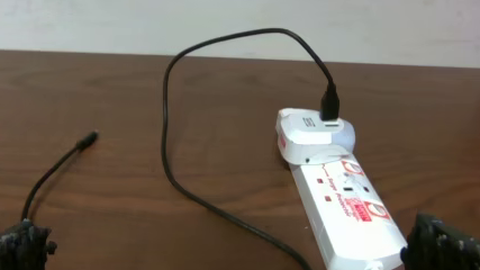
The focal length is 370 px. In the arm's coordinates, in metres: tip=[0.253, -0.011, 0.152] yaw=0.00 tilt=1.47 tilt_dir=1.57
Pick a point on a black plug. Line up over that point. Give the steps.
Black plug: at (331, 101)
Spot straight below the gripper: below the picture
Error right in the picture ~ 0.108 m
Error up in the picture ~ 0.241 m
Picture right, in the arm's axes = (cos(yaw), sin(yaw)) = (cos(0.00), sin(0.00)) = (1.000, 0.000)
Picture up, in the arm's axes = (-sin(yaw), cos(yaw)) = (0.000, 1.000)
Move = error right * picture right + error up * picture up = 0.108 * (1.000, 0.000) + 0.241 * (0.000, 1.000) = (0.108, 0.241) m
Goal = tip + move = (0.253, -0.011) + (0.108, 0.241) = (0.361, 0.230) m
Length of the move = sqrt(0.108**2 + 0.241**2) = 0.264 m
Lined up already (within 0.02 m)? 0.264 >= 0.02, so no
